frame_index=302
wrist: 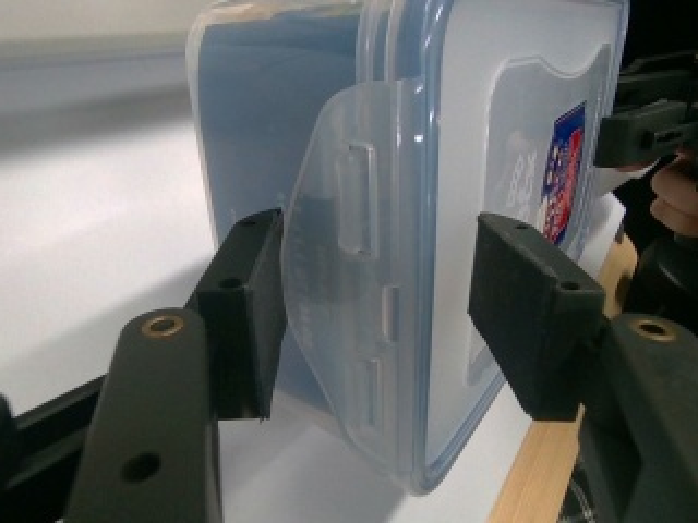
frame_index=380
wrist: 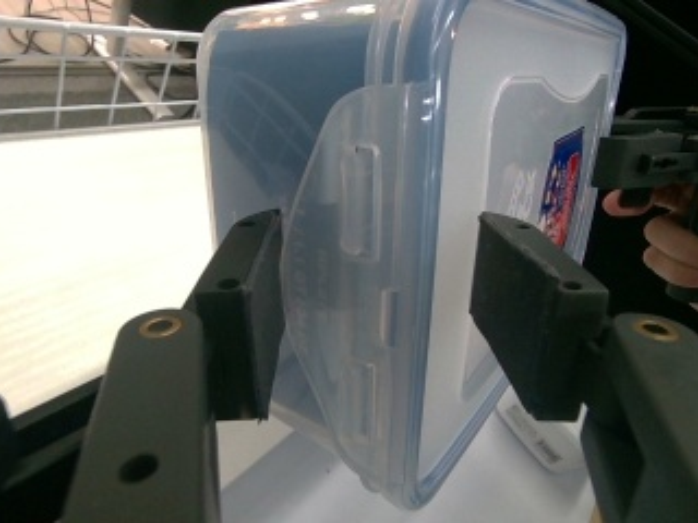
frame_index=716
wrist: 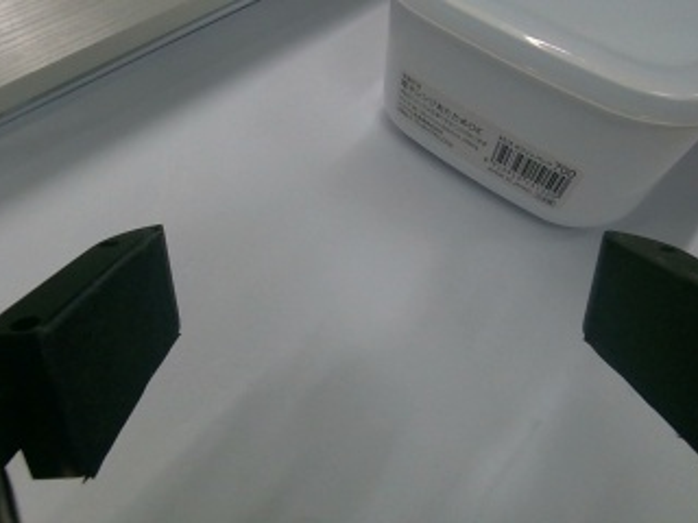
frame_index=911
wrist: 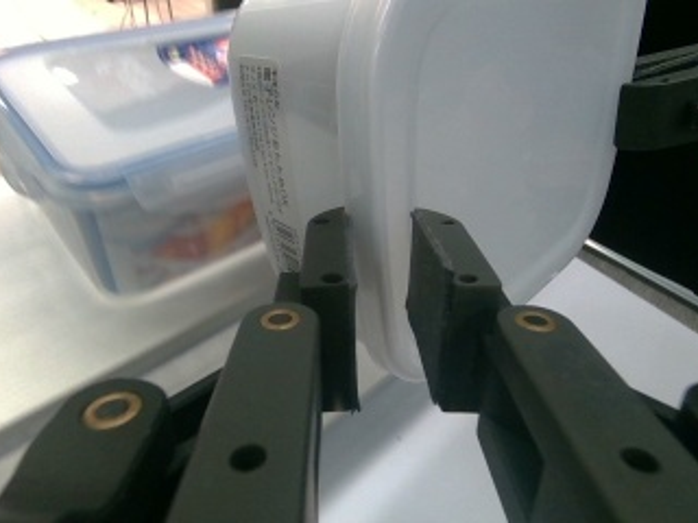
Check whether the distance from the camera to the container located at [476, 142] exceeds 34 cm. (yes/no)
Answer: no
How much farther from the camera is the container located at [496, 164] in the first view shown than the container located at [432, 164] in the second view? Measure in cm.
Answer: 4.8
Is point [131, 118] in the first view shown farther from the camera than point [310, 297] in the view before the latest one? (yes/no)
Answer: yes
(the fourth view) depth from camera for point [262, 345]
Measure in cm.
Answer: 6.8
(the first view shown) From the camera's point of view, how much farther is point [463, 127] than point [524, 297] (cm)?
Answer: 2.3
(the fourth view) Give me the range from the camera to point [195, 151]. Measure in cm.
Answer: 16.7
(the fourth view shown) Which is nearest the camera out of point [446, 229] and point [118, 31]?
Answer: point [446, 229]
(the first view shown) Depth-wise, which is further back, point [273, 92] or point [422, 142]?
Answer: point [273, 92]
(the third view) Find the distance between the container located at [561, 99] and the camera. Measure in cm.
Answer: 12.8
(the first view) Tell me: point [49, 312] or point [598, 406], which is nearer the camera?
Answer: point [598, 406]
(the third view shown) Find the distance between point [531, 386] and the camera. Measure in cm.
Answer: 13.9
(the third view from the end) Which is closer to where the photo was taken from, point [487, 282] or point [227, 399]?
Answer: point [227, 399]
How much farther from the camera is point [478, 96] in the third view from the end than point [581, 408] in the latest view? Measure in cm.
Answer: 7.8
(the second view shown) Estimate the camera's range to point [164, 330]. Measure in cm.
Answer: 7.7
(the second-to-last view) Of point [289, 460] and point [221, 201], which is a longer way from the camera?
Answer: point [221, 201]
